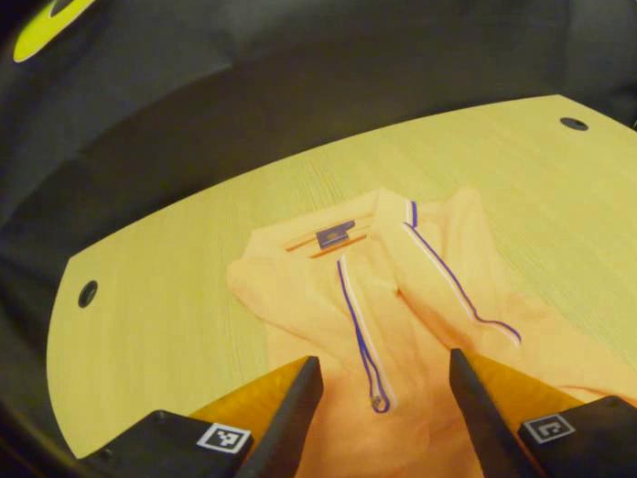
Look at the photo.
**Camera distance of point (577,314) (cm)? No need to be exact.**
Approximately 16 centimetres

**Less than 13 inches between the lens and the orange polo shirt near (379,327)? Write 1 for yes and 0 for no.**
1

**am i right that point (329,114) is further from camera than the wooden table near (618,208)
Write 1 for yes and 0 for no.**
1

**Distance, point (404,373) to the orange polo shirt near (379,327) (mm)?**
Approximately 47 millimetres

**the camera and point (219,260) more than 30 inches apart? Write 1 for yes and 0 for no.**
0

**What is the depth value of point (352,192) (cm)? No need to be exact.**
Approximately 38 centimetres

